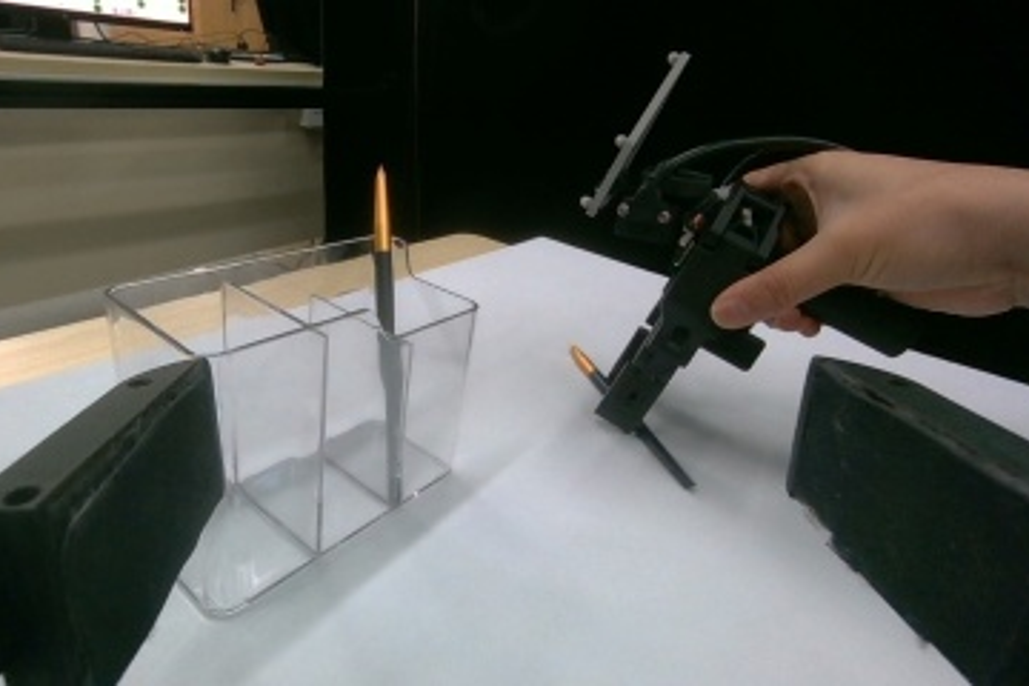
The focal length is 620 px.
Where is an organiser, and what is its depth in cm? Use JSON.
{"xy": [341, 393], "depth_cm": 20.9}
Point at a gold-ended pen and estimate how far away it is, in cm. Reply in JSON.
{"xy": [581, 358], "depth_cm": 40.3}
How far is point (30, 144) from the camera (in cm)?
127.5
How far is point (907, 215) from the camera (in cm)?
24.4
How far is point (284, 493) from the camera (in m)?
0.206
